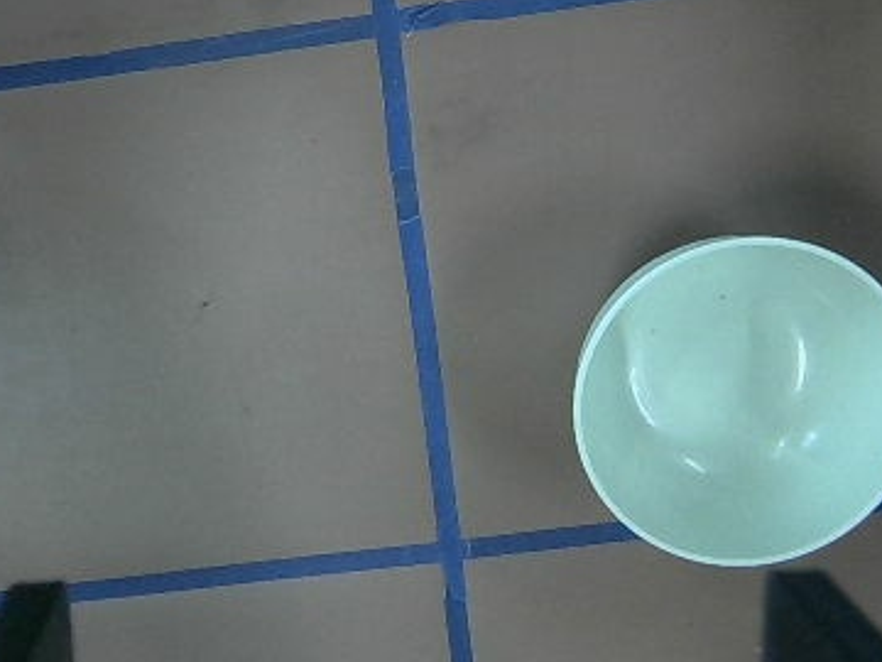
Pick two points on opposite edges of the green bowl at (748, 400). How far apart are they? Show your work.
Actual size: about 13.1 cm
Edge pixels: (748, 239), (748, 565)
Apparent size = 565 - 239 = 326 px
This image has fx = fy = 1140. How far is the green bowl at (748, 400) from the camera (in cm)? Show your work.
Distance = focal length * actual size / apparent size = 1140 * 13.1 / 326 = 45.8 cm
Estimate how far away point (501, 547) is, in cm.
51.8
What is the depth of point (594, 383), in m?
0.47
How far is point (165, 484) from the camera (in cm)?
51.7
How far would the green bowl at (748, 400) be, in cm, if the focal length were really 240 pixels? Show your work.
Distance = focal length * actual size / apparent size = 240 * 13.1 / 326 = 9.6 cm
